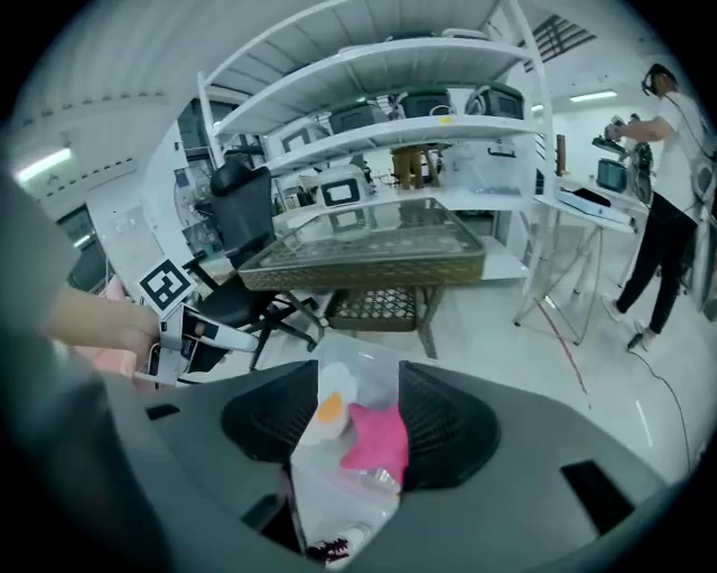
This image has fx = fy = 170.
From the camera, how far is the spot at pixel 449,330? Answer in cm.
86.9 centimeters

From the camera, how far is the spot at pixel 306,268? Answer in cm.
34.8 centimeters

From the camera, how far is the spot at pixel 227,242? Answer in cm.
92.3 centimeters

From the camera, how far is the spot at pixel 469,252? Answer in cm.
25.7 centimeters

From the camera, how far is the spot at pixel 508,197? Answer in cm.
72.7 centimeters

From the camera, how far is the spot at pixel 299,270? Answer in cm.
35.6 centimeters

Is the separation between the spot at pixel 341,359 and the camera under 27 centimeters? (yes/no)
No

